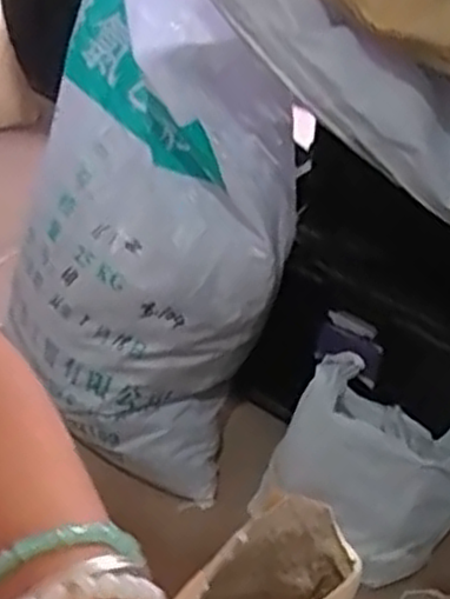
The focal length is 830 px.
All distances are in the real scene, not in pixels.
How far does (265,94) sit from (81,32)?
21.1 centimetres

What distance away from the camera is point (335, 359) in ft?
3.528

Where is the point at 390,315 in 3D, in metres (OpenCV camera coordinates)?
(0.207, 0.020, 1.020)

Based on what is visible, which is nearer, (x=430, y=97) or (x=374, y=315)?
(x=430, y=97)

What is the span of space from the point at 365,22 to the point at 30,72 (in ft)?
4.364

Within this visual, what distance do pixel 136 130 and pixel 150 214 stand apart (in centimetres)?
10.0

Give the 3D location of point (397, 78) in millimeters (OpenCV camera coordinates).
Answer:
(155, -196, 753)

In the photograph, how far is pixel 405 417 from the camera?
1.048 metres

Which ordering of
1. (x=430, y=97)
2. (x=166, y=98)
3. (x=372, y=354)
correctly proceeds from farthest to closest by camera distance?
(x=372, y=354) → (x=166, y=98) → (x=430, y=97)

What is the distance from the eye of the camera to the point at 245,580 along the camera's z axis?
1.133 feet

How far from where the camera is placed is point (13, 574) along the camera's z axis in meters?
0.251

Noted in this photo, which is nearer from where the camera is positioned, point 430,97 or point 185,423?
point 430,97

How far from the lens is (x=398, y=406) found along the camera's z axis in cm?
105.3

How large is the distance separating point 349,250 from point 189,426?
308 millimetres

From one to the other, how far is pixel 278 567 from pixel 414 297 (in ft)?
2.261

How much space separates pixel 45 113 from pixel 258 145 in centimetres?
110.2

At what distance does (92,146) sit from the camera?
98.6cm

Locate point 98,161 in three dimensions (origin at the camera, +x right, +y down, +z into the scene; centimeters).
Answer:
(-13.9, -15.2, 98.4)

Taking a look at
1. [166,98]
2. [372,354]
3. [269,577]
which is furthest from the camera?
[372,354]

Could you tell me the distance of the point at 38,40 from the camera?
74.73 inches

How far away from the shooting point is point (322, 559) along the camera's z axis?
342 millimetres

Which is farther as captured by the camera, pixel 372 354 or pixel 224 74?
pixel 372 354

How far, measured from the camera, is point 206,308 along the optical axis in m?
0.978
